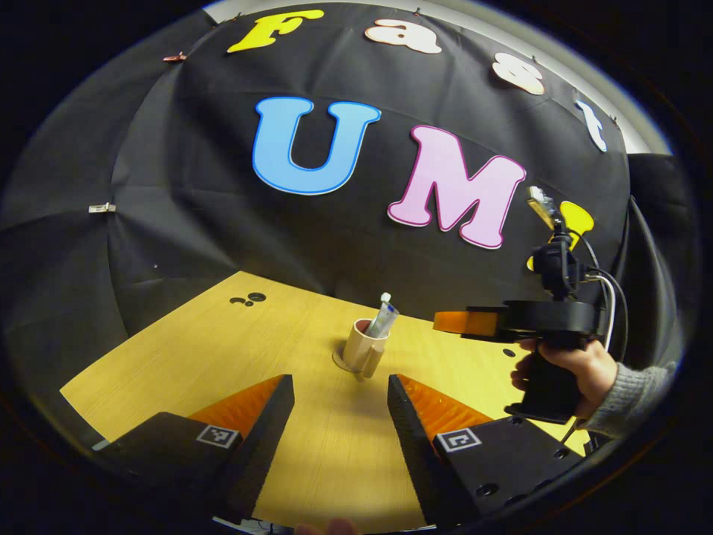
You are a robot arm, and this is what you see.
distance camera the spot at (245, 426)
Roughly 0.078 m.
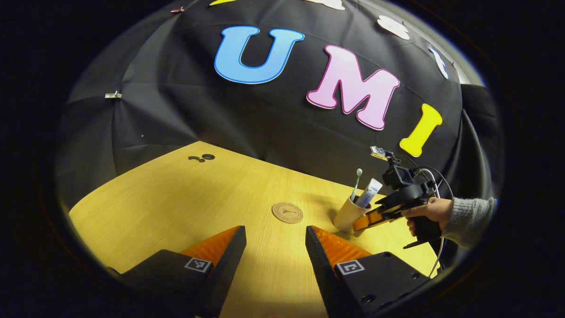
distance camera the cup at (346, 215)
Roughly 0.349 m.
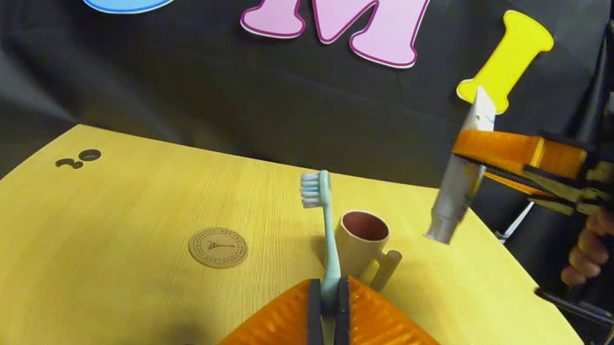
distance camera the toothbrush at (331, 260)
Roughly 0.146 m.
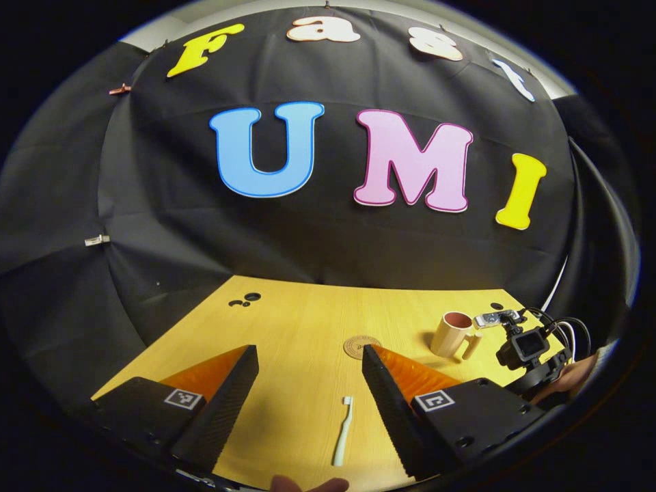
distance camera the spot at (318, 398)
Roughly 0.296 m.
